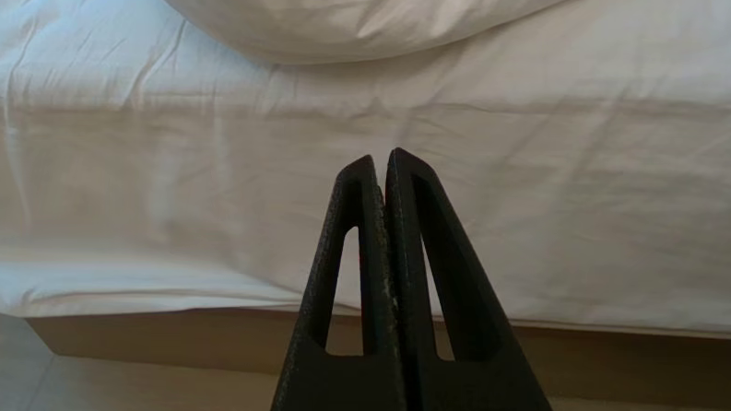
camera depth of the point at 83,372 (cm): 84.9
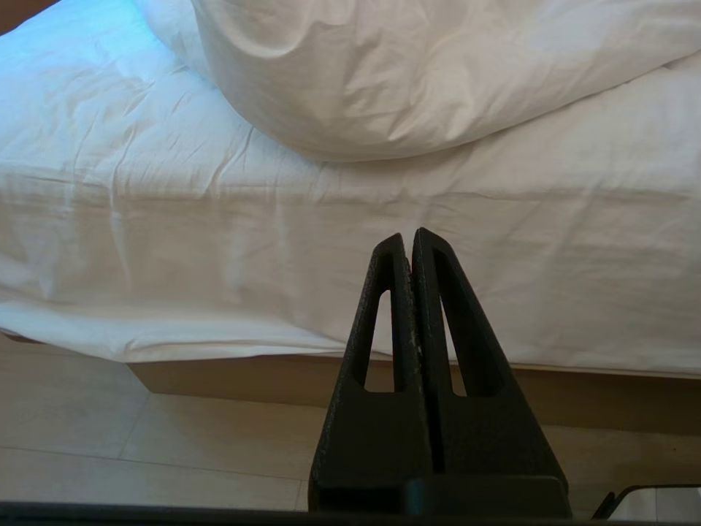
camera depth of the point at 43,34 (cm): 69.2
